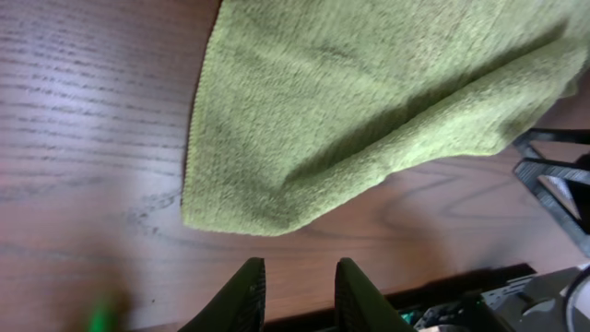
Prompt: How far left/right must the TCP travel to sit in line with the green cloth located at (x=355, y=88)?
Response: Right: 3.8 centimeters.

Prompt: From the wrist camera's point of view, how high or low is the green cloth located at (x=355, y=88) relative to the gripper's aim?
Response: Up: 3.2 centimeters.

Prompt: how far ahead of the gripper tips is the green cloth located at (x=355, y=88) along its axis
Response: 12.6 centimeters.

